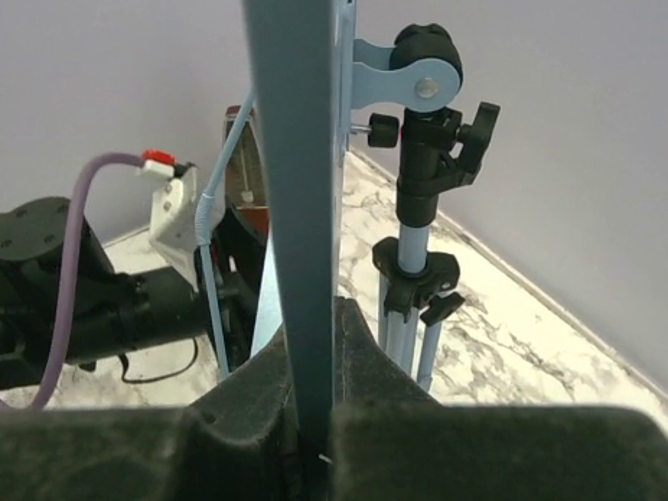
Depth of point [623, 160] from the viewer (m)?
About 0.590 m.

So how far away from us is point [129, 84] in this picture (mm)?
I'd say 800 mm.

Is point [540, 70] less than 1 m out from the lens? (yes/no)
yes

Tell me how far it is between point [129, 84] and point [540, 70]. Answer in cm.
~55.2 cm

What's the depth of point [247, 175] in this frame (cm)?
Roughly 80.2 cm from the viewpoint.

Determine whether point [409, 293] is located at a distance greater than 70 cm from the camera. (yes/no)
no

